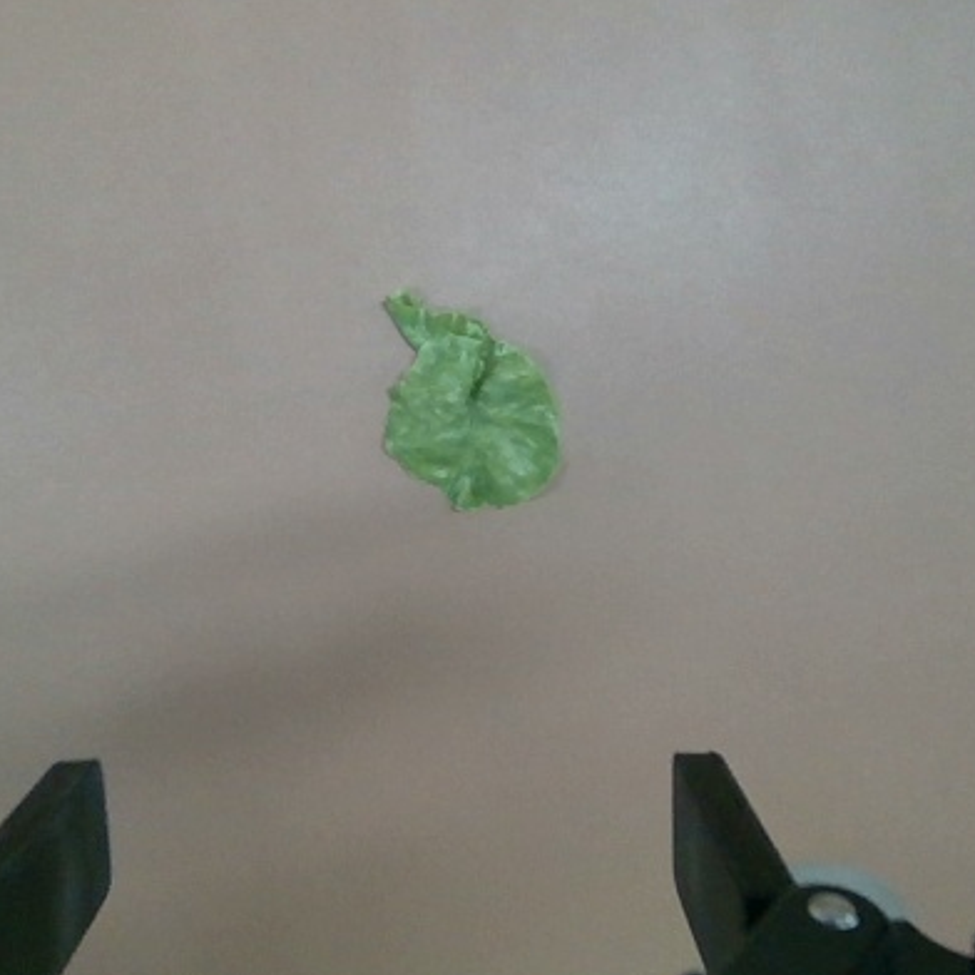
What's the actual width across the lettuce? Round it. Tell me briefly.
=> Measured across, the lettuce comes to 10 cm.
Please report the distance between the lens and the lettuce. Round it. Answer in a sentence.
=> The distance from the camera to the lettuce comes out to 59 cm.
